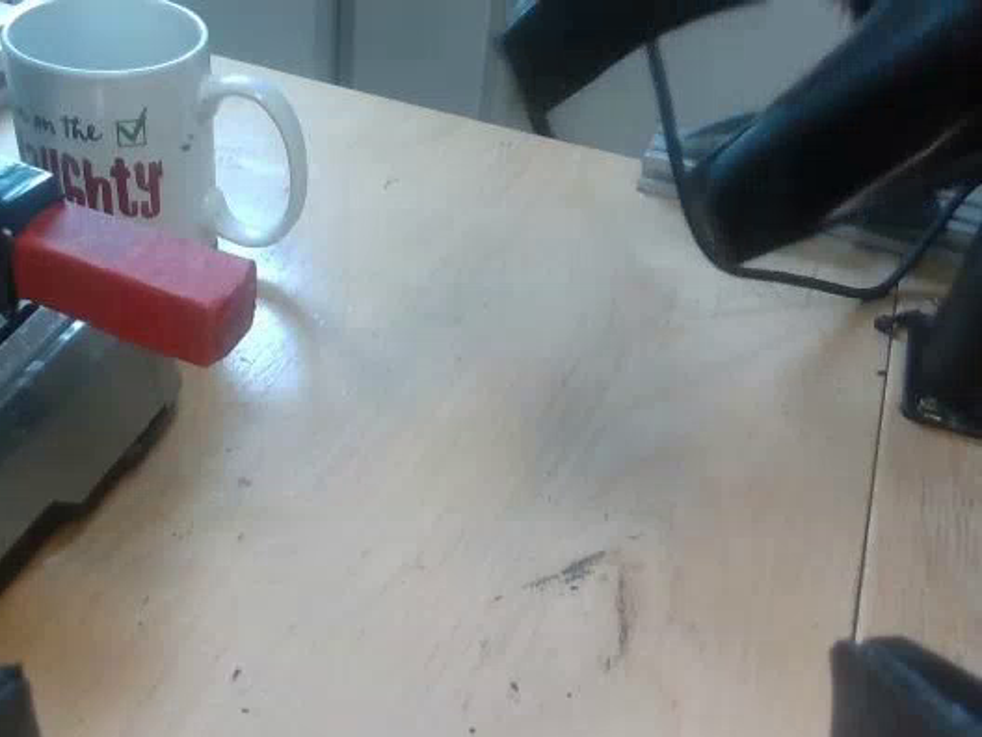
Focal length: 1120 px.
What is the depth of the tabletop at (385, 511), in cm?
39.4
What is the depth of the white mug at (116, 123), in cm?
44.4
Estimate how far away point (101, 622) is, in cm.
35.5
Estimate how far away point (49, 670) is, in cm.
34.0
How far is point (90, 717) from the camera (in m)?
0.329
